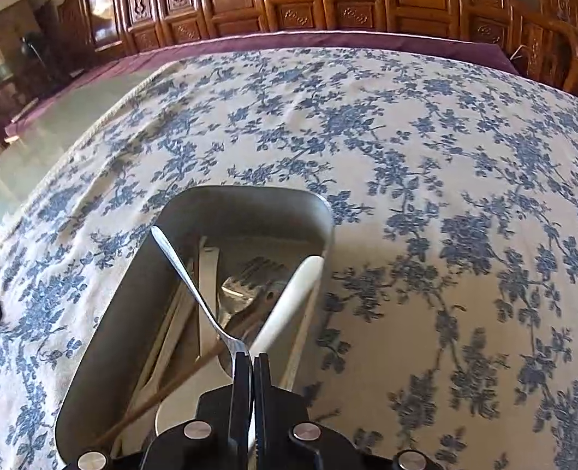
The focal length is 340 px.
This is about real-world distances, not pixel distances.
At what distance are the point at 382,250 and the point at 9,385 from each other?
1.135 ft

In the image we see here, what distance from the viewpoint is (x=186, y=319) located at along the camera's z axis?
8.71 inches

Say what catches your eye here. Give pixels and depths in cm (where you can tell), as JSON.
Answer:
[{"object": "fork", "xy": [253, 274], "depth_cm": 23.6}, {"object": "metal spoon", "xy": [188, 279]}, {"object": "brown chopstick", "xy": [171, 388], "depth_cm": 18.0}, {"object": "steel tray", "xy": [253, 194], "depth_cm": 23.9}]

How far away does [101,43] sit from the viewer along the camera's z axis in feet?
4.378

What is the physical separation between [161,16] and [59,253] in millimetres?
1382

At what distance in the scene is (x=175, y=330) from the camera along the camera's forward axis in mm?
214

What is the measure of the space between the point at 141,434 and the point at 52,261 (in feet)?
0.758

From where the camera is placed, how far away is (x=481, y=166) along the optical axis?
30.3 cm

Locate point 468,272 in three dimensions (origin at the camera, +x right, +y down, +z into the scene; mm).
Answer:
(135, 24, 227)

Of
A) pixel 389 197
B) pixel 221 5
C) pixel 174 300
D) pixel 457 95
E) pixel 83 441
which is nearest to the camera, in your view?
pixel 83 441

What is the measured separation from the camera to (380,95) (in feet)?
1.385

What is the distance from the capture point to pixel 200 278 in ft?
0.749

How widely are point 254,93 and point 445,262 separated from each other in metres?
0.363

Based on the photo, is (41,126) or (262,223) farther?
(41,126)

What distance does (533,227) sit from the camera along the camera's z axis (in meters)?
0.249

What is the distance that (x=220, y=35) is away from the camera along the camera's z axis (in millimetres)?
1201

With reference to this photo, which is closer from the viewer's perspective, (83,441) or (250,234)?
(83,441)

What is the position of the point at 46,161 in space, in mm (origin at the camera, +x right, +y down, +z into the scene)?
(-414, -146, 468)
